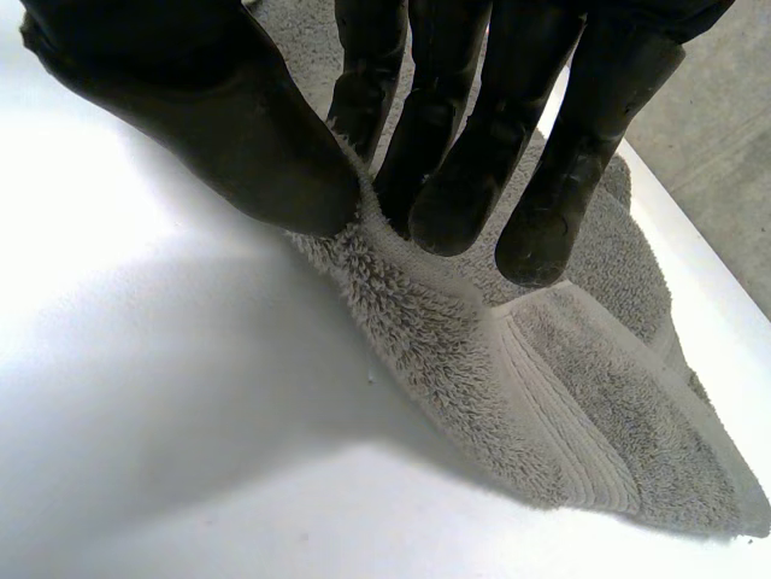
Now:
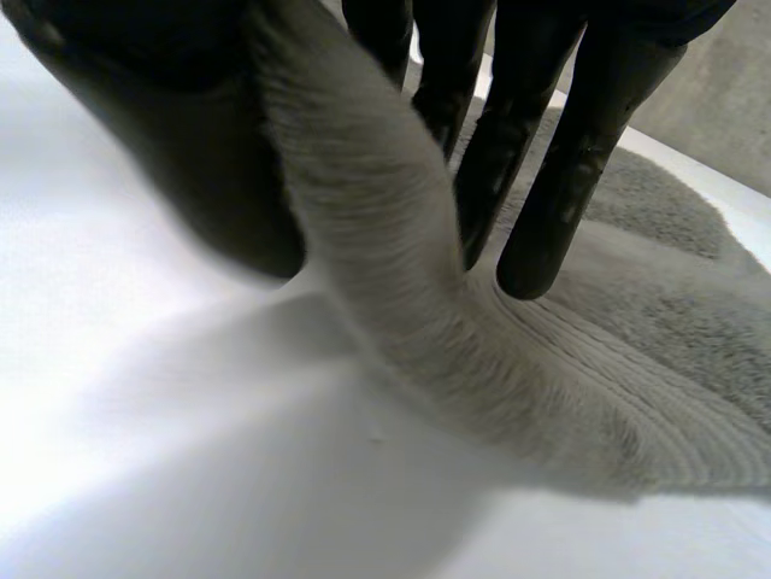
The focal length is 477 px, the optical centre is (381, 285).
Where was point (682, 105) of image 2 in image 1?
[708, 178]
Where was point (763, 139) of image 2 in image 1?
[759, 235]
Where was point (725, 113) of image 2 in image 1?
[740, 201]
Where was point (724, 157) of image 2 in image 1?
[722, 238]
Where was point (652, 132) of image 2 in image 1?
[674, 191]
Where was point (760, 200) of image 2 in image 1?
[732, 287]
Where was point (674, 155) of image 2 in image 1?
[682, 219]
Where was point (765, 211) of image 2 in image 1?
[731, 297]
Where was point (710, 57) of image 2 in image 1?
[750, 146]
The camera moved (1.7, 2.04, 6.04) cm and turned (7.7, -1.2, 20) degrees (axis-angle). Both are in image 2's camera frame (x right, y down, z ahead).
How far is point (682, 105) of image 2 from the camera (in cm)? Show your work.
In image 1: (708, 178)
Lens distortion: small
Corrected for the turn = (708, 178) rotated by (-7.7, 1.2, -20) degrees = (666, 138)
Disparity in y = 138 - 105 = 33 px
Pixels from centre = 138 - 285 = -147 px
Depth = (focal length * move down - pixels from centre * move ahead) / disparity = (477 * 2.04 - (-147) * 6.04) / 33 = (973.08 - (-887.88)) / 33 = 1860.96 / 33 = 56.4 cm
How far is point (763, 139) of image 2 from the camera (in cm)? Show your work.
In image 1: (759, 235)
Lens distortion: small
Corrected for the turn = (759, 235) rotated by (-7.7, 1.2, -20) degrees = (737, 171)
Disparity in y = 171 - 139 = 32 px
Pixels from centre = 171 - 285 = -114 px
Depth = (focal length * move down - pixels from centre * move ahead) / disparity = (477 * 2.04 - (-114) * 6.04) / 32 = (973.08 - (-688.56)) / 32 = 1661.64 / 32 = 51.9 cm
